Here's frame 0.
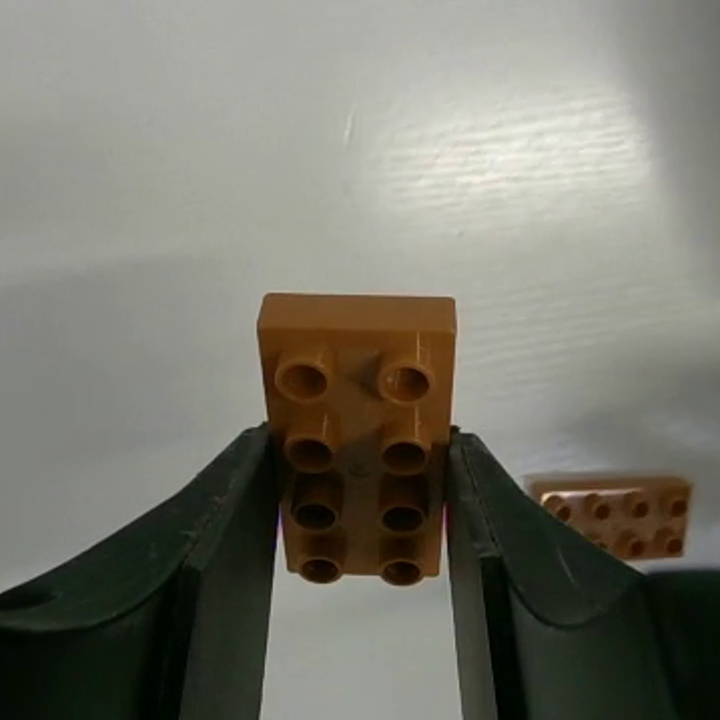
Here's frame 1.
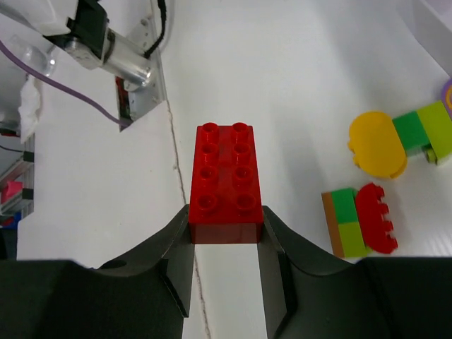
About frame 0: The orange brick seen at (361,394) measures 30 mm across.
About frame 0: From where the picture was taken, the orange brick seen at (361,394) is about 133 mm away.
